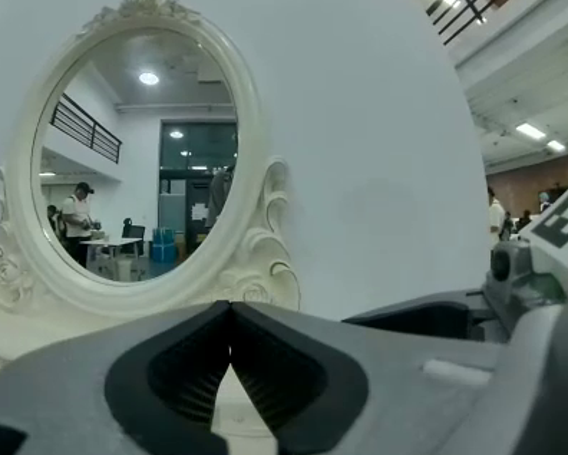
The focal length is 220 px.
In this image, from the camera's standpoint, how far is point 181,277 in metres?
0.318

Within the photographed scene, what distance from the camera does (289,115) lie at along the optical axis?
413 mm

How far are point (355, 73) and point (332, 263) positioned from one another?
45.2 centimetres

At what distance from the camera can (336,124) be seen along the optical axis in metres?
0.446

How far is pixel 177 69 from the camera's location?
1.126 feet

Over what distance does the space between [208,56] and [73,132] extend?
1.117 ft

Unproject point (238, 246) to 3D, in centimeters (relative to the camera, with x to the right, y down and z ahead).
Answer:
(-7.2, 3.1, 34.8)

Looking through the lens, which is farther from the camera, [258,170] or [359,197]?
[359,197]

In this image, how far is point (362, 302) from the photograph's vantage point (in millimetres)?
467

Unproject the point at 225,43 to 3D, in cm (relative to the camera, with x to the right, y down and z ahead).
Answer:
(-9.9, -37.2, 33.6)

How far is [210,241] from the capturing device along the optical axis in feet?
1.085

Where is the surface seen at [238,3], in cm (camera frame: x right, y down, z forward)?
(-7.9, -56.2, 37.1)

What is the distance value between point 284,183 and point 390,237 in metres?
0.281

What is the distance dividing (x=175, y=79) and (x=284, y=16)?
1.108ft

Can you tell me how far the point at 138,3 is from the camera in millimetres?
251

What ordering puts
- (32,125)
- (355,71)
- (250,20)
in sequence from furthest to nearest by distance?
(355,71) > (250,20) > (32,125)

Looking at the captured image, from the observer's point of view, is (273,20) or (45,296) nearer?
(45,296)

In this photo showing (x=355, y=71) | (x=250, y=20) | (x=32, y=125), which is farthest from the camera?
(x=355, y=71)

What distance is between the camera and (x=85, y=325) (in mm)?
280

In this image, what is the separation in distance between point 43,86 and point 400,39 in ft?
3.322

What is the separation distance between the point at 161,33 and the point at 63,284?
0.571 meters

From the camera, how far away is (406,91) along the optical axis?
0.520 m

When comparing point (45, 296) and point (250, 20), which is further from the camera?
point (250, 20)
